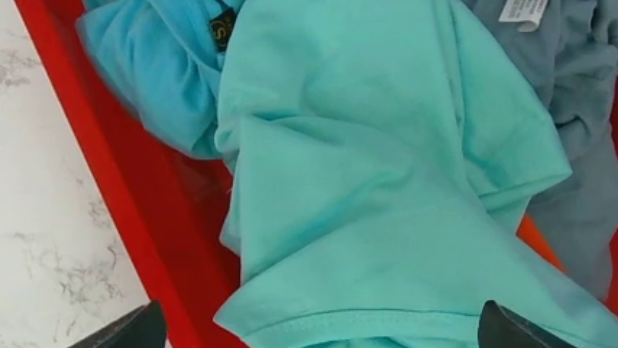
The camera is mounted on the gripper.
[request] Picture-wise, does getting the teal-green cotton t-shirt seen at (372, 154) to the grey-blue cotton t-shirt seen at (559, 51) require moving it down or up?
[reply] up
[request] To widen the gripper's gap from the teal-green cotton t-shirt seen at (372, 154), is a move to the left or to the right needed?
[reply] left
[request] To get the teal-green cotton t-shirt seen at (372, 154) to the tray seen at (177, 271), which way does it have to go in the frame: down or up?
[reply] down
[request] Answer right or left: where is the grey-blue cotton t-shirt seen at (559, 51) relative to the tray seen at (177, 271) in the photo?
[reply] right
